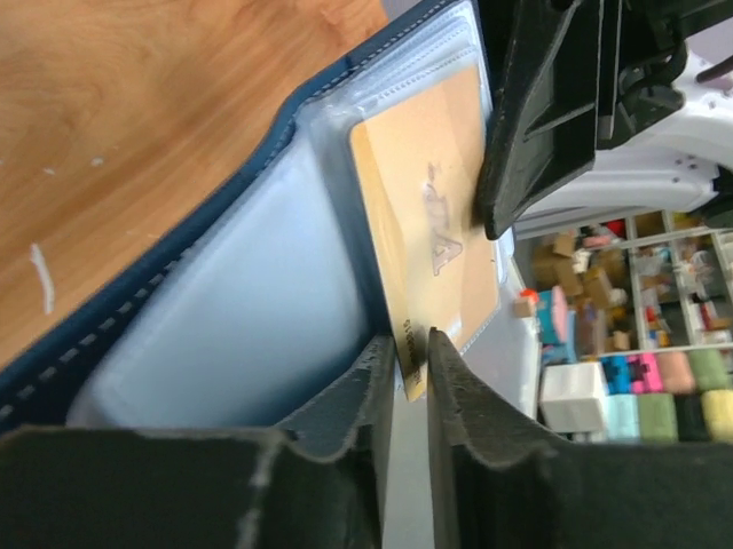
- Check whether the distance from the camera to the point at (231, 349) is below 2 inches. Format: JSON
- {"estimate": false}
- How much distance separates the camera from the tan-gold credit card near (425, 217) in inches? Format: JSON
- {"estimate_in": 5.2}
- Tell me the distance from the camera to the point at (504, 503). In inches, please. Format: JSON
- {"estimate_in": 1.6}
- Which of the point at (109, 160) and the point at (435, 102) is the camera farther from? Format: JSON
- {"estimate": "point at (109, 160)"}
